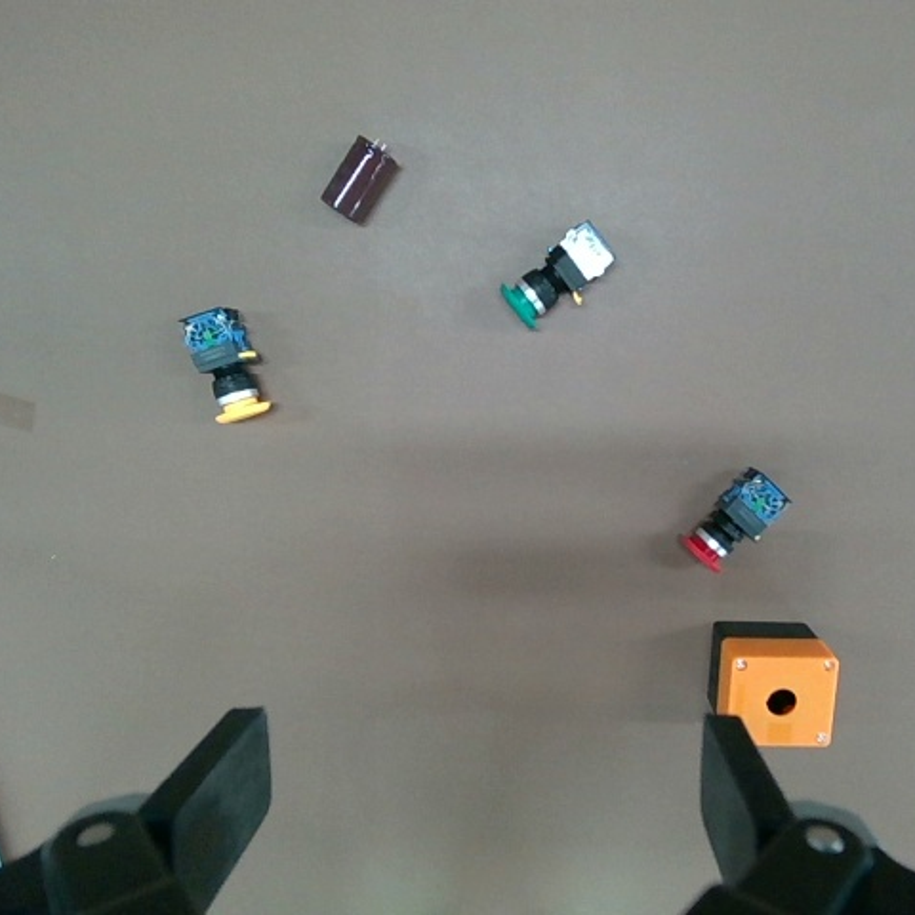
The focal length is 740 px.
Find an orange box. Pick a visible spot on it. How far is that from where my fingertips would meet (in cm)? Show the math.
Where the fingertips would meet: pixel (491, 729), depth ≈ 16.4 cm
Orange box: pixel (774, 675), depth ≈ 53.0 cm
Ahead = object depth - fingertip depth = 53.0 - 16.4 = 36.6 cm
Right of the fingertips ≈ 18.0 cm
Down from the fingertips ≈ 9.5 cm
Total distance = √(ahead² + right² + down²) = √(36.6² + 18.0² + 9.5²) = 41.9 cm
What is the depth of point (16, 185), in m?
0.522
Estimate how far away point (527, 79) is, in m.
0.505
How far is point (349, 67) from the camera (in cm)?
50.5
